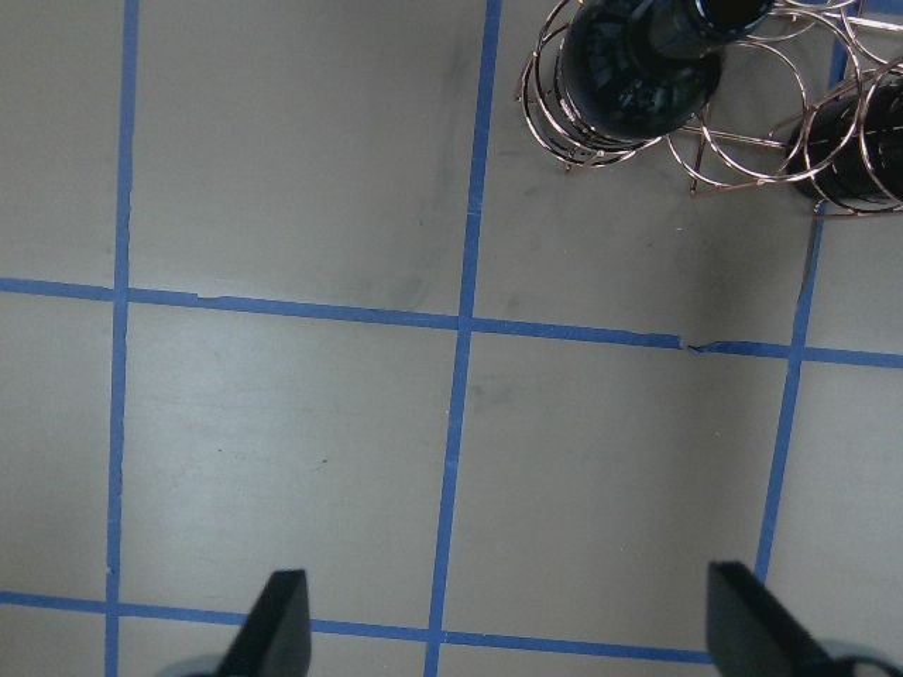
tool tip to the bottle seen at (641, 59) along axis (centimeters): 11.8
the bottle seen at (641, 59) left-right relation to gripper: right
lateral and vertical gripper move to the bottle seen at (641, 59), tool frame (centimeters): right: 6.3, up: 16.1
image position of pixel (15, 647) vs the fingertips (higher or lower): lower
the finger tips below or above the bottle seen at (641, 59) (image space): below
